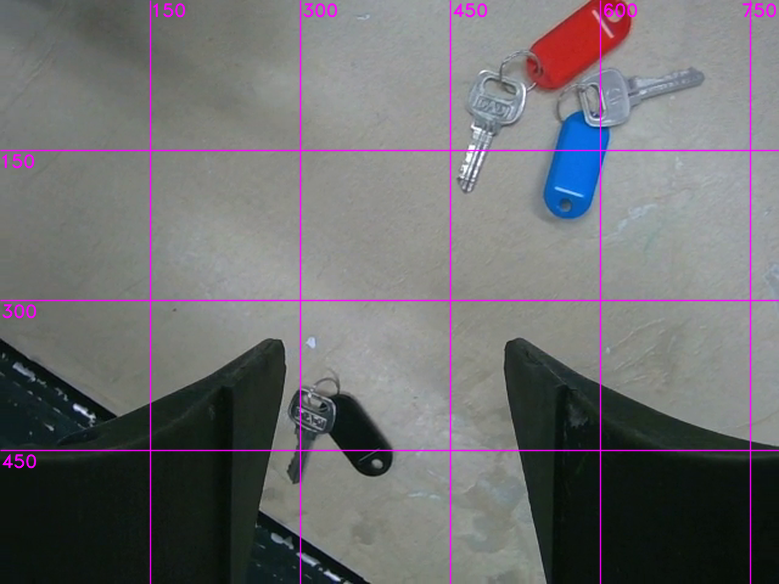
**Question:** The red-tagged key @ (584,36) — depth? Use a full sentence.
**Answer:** The camera sees the red-tagged key @ (584,36) at a depth of 20.3 centimetres.

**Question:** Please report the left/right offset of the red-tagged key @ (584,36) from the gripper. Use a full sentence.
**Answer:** To be in line with the red-tagged key @ (584,36), the fingertips should slide 8.2 centimetres to the right.

